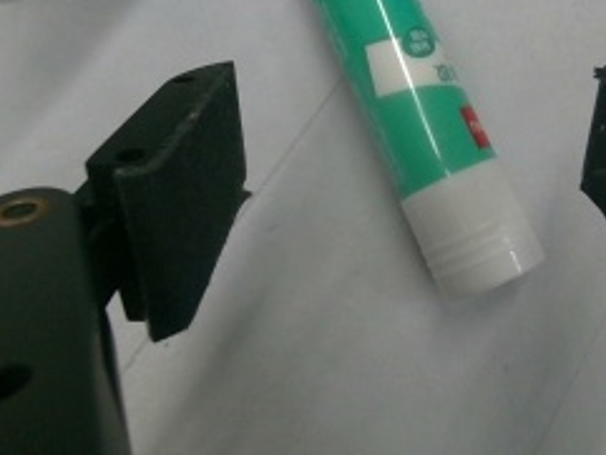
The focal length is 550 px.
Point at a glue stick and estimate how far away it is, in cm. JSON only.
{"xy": [416, 96], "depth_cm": 12.4}
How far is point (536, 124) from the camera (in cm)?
15.1
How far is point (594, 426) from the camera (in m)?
0.13
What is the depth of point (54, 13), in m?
0.14
